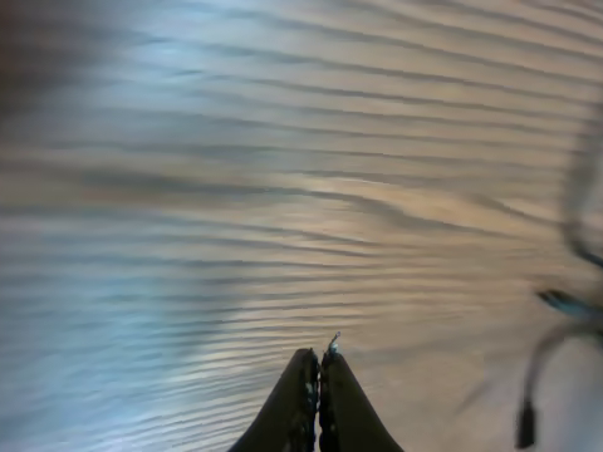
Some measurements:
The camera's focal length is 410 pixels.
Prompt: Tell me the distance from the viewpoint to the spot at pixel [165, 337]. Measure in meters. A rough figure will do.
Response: About 0.12 meters.

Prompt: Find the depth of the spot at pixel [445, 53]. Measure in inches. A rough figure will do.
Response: About 5 inches.

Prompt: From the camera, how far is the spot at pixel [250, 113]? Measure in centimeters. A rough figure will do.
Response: About 11 centimeters.

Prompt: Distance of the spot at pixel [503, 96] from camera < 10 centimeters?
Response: No.

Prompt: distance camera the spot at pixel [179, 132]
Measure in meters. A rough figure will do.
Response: About 0.10 meters.

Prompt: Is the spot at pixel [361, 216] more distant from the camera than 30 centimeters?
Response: No.

